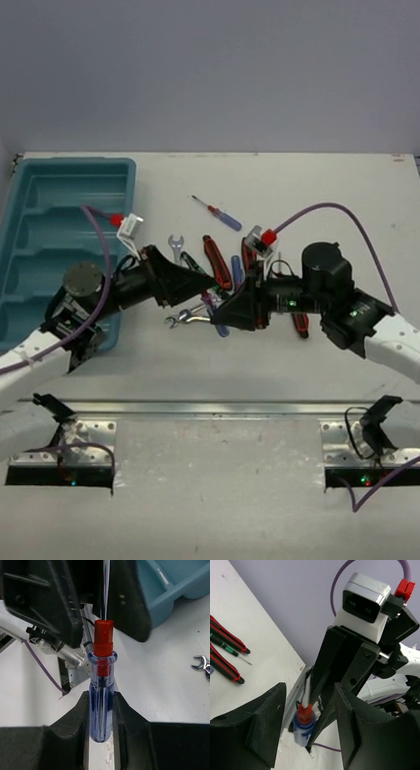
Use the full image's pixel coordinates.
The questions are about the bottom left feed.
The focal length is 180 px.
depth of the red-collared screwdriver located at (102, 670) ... 12.1 centimeters
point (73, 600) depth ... 8.9 centimeters
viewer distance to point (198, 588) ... 35.0 centimeters
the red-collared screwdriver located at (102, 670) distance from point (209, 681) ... 27.0 centimeters
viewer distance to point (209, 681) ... 31.7 centimeters
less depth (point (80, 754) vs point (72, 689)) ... point (80, 754)
